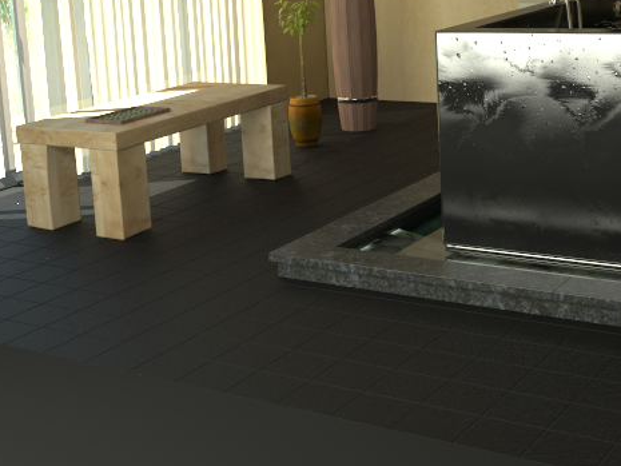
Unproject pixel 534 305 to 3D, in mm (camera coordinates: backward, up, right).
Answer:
(-3368, -199, 628)

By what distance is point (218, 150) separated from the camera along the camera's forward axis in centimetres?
536

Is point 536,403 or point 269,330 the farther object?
point 269,330

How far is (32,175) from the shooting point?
453cm

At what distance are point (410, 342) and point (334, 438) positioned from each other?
23.4 inches

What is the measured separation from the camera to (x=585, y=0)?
180 inches

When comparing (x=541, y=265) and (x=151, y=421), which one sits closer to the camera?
(x=151, y=421)

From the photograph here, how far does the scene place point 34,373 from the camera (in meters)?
3.16

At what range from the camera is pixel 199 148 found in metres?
5.32

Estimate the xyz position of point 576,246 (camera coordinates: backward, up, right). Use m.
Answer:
(-3.66, -0.04, 0.81)

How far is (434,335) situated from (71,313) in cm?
111

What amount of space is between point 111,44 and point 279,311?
245 centimetres

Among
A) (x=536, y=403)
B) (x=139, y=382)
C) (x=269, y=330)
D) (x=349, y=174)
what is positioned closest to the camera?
(x=536, y=403)

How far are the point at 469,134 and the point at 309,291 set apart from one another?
2.34 feet

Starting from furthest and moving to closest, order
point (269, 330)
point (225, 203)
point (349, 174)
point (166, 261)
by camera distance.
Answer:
point (349, 174), point (225, 203), point (166, 261), point (269, 330)

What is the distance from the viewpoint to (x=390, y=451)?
8.57 feet

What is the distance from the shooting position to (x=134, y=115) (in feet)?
14.9

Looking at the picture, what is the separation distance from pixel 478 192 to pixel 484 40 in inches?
19.3

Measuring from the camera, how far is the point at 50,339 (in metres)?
3.39

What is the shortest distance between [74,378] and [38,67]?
2.36 meters

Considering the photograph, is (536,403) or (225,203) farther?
(225,203)

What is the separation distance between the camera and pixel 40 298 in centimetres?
376

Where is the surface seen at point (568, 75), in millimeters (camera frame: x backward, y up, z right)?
(-3527, 471, 771)
